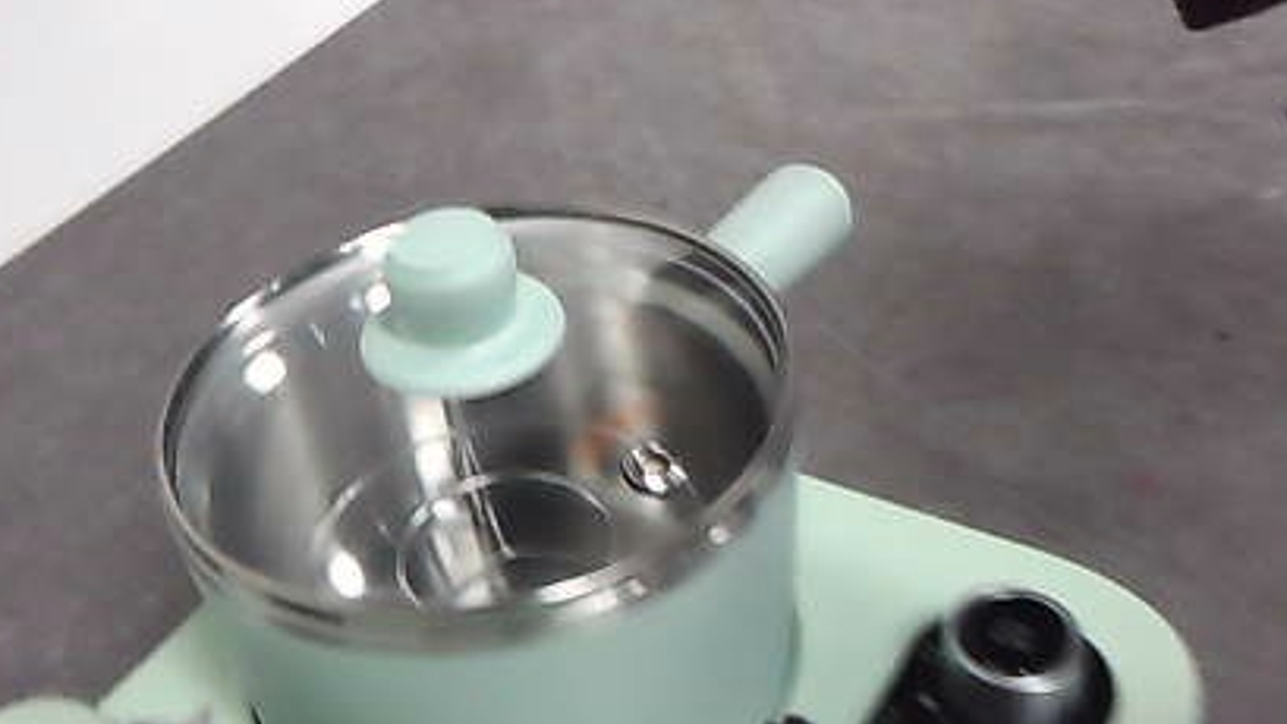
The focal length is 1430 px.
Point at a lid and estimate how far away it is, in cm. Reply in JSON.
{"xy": [426, 480], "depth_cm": 39.4}
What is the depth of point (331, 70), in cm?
83.0
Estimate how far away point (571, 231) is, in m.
0.398
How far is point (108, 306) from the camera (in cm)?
67.4
